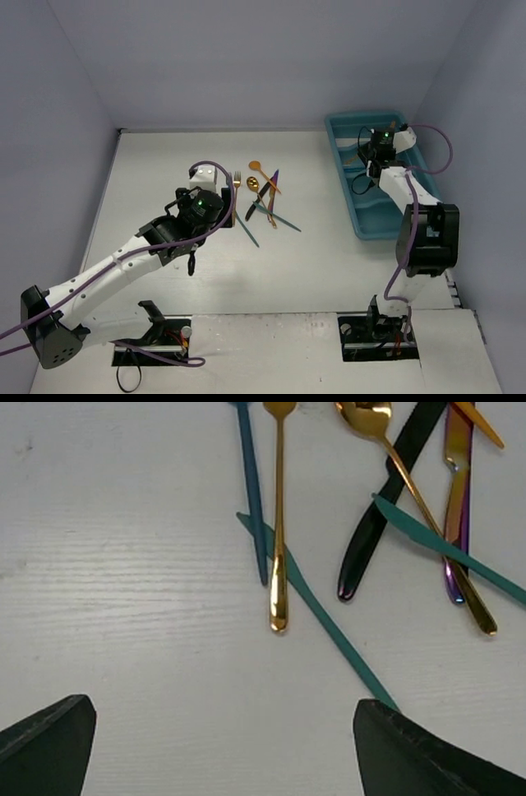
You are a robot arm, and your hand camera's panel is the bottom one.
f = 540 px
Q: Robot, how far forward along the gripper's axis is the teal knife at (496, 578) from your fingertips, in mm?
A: 177 millimeters.
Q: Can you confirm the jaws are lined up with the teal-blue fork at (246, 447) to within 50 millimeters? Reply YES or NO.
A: NO.
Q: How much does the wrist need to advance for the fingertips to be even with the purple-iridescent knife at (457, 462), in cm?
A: 24.9 centimeters.
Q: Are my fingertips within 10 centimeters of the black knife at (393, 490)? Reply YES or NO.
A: NO.
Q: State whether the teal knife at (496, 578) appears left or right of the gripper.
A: Right.
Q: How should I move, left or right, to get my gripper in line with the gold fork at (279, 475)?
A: Right.
